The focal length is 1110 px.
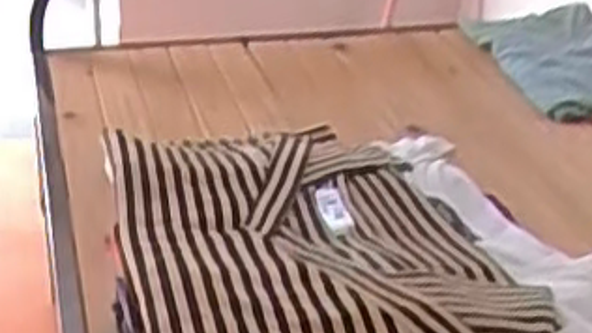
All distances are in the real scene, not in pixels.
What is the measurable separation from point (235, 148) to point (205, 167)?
0.046m

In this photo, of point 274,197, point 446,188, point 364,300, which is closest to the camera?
point 364,300

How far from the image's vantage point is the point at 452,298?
580mm

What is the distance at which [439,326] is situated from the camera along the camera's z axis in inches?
21.77

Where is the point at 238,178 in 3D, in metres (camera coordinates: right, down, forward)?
(-0.037, 0.008, 0.725)

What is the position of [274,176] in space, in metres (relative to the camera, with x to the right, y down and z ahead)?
(-0.014, 0.007, 0.721)

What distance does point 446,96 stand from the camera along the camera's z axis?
1318 mm

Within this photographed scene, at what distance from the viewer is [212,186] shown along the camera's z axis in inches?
28.02

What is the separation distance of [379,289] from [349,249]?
0.177 ft

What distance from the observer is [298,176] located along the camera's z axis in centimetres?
74.0

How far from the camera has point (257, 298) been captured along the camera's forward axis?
57.1 centimetres

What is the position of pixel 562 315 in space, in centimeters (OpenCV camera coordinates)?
(13.1, 7.4, 56.5)

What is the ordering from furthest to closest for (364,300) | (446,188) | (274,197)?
(446,188) → (274,197) → (364,300)

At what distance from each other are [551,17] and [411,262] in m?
0.936

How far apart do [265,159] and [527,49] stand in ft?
2.413

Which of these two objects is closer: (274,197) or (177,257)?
(177,257)

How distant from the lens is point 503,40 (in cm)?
144.3

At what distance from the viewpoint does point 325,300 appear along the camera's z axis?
1.854 ft

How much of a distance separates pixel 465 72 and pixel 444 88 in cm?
4.8

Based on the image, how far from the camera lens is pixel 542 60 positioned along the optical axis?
54.82 inches

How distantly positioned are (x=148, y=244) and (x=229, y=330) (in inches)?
4.33

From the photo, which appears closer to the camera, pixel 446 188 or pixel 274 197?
pixel 274 197

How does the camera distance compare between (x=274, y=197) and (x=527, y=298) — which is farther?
(x=274, y=197)
